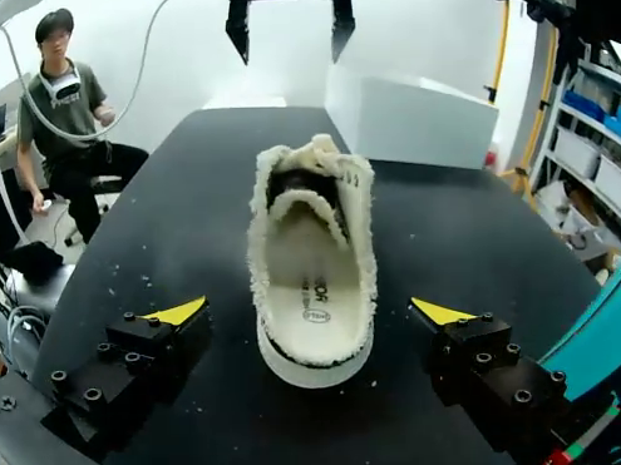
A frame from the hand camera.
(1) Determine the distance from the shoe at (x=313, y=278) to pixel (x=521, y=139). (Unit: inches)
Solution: 91.4 in.
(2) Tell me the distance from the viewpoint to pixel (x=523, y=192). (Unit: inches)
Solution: 64.5 in.
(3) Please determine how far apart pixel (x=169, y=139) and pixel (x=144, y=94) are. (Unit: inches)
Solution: 47.4 in.
